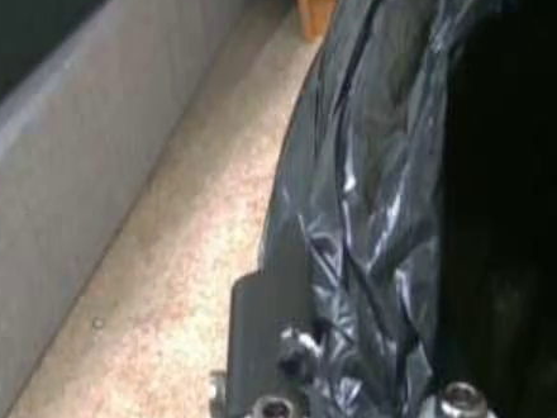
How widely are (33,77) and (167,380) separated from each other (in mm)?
246

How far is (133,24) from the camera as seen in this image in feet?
2.255

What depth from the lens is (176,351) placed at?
1.949 ft

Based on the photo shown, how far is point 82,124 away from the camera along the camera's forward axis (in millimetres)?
624

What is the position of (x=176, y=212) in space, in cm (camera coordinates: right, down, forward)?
(-12.0, 0.4, 72.4)

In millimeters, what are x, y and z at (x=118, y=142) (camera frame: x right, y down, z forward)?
(-181, -55, 694)

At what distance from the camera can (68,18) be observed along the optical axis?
0.587 metres

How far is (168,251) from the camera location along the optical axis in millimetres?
686

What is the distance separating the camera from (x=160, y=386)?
571 mm

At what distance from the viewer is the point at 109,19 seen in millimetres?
641

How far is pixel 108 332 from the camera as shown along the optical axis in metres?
0.627

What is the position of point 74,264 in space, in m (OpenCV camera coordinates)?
(-0.217, 0.044, 0.644)

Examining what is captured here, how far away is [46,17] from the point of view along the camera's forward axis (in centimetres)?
56.1

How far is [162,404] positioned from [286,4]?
0.562m
